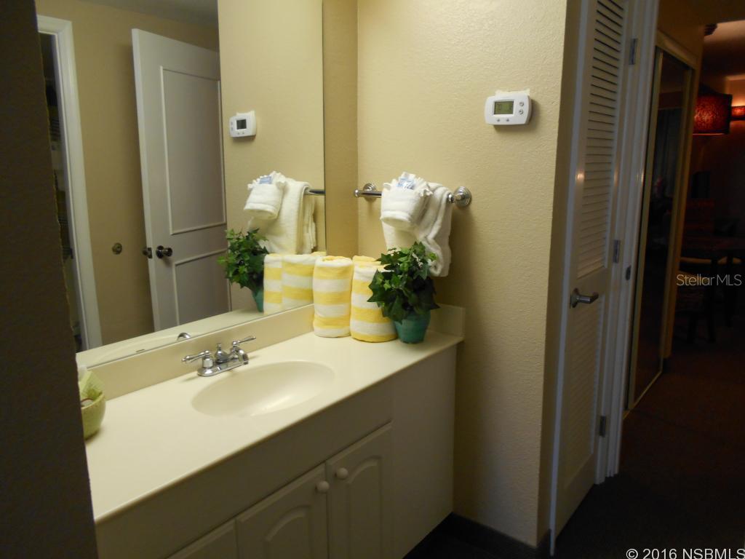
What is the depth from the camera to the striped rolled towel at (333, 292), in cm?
210.9
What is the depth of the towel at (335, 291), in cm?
210.9
